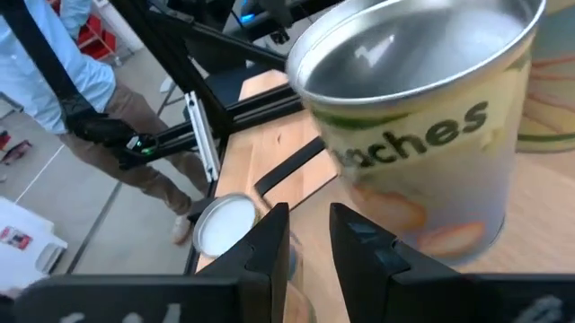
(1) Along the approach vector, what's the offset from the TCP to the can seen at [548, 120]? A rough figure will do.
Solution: 3 centimeters.
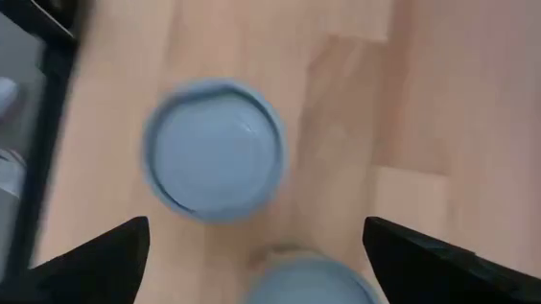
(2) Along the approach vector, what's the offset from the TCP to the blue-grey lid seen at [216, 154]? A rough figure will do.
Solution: 4 centimeters.
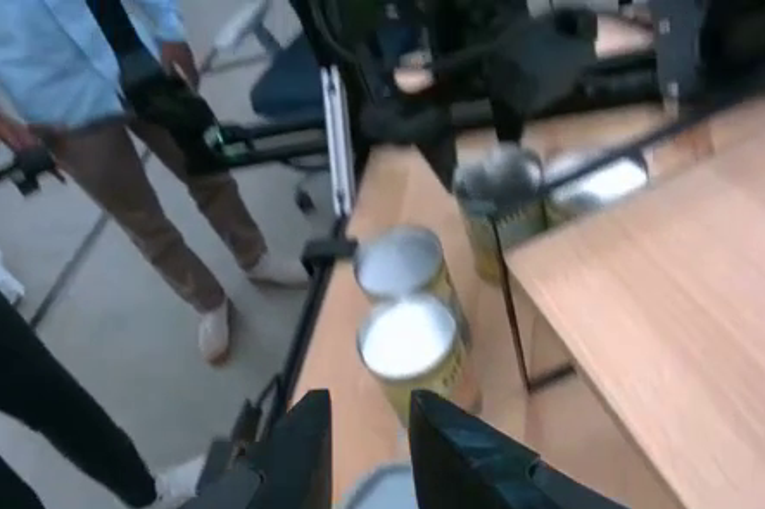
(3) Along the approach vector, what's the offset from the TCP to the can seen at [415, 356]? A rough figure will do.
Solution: 23 centimeters.
